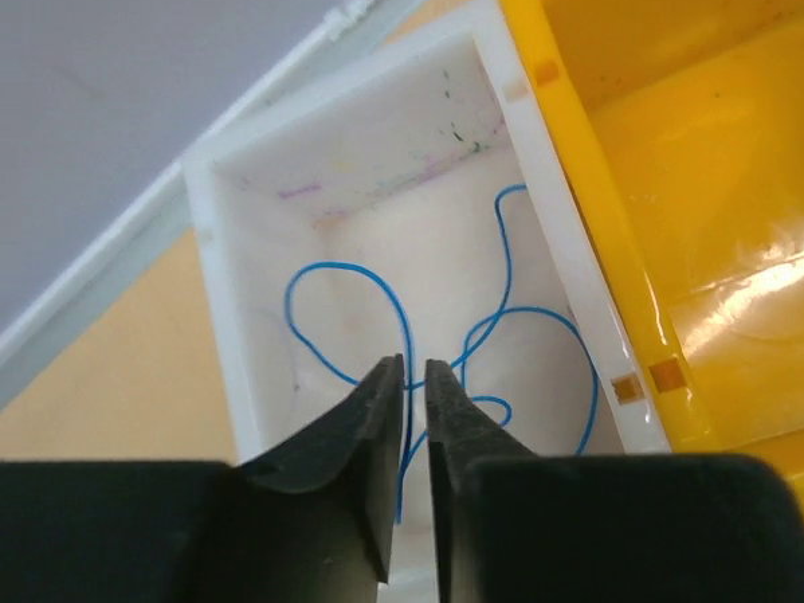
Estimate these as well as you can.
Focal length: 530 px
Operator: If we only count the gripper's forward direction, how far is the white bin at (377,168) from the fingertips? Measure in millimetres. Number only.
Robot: 98
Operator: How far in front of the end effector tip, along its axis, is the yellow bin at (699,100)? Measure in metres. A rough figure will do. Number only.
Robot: 0.11
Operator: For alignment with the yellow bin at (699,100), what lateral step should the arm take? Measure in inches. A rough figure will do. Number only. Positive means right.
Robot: 4
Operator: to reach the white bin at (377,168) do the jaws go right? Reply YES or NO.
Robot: NO
